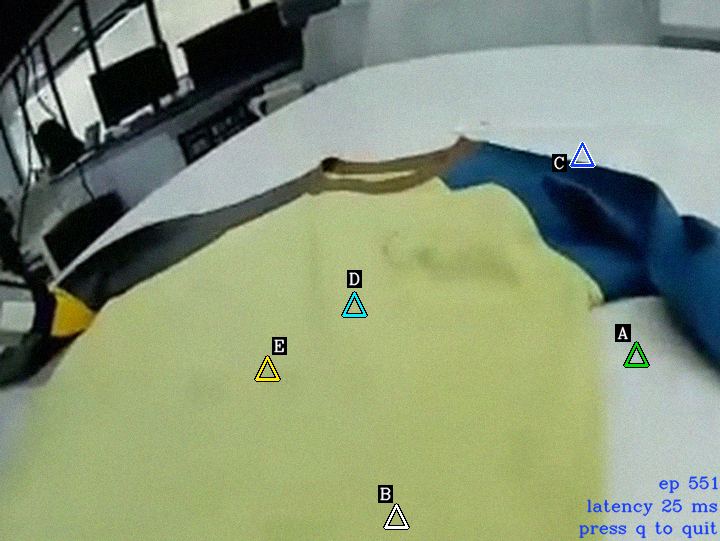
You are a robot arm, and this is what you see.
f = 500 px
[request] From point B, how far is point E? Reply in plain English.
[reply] Around 10.5 centimetres.
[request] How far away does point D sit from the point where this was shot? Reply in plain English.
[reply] 24.0 centimetres or so.
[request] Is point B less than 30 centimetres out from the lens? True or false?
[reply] True
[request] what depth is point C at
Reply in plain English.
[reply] Approximately 34.6 centimetres.
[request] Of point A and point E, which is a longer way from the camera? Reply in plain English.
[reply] Looks like point E.
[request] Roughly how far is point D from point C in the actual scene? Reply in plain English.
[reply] Somewhere around 22.5 centimetres.
